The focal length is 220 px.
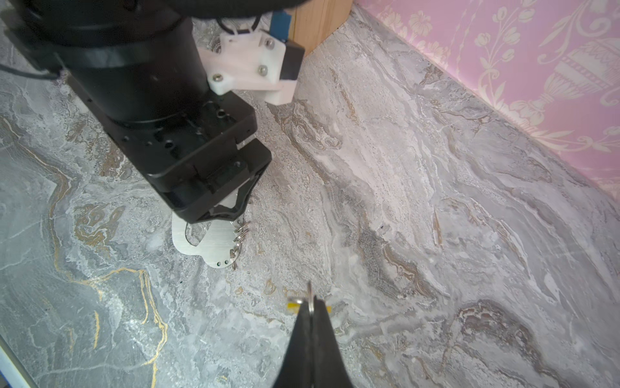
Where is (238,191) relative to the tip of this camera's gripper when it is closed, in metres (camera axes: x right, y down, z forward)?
(-0.058, -0.048, 0.083)

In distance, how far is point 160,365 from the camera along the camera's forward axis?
0.213 m

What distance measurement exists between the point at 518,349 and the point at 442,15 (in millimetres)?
539

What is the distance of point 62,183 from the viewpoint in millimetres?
255

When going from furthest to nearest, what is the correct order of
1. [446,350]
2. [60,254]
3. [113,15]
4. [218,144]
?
[446,350]
[60,254]
[218,144]
[113,15]

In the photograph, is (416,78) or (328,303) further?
(416,78)

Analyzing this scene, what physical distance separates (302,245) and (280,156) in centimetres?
12.4

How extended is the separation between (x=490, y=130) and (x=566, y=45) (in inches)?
5.88

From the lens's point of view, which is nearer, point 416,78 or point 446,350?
point 446,350

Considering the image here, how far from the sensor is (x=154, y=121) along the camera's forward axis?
4.35 inches

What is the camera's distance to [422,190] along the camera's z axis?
13.49 inches

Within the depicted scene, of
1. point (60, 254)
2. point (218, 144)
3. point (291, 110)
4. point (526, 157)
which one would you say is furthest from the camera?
point (526, 157)

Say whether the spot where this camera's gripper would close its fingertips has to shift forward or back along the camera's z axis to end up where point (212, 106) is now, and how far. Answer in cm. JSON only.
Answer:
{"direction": "forward", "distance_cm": 3.4}

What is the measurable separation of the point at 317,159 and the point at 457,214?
0.756ft

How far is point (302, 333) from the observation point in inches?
2.89

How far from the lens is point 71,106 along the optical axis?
0.949 ft

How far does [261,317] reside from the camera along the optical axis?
24.2 cm

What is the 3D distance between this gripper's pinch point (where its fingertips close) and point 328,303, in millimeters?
184

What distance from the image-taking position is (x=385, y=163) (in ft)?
1.143

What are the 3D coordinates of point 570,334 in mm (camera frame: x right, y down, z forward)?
(356, 188, 300)

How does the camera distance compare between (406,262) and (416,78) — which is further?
(416,78)

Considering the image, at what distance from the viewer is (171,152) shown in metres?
0.110

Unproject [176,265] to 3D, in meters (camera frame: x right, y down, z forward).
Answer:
(-0.153, 0.081, 0.245)

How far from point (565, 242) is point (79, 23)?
586 mm

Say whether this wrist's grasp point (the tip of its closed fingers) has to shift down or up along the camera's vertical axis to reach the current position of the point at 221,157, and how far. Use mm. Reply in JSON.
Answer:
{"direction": "up", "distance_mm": 67}

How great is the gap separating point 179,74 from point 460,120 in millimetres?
473

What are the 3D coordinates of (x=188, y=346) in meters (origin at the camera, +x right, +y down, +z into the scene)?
(-0.126, 0.150, 0.222)
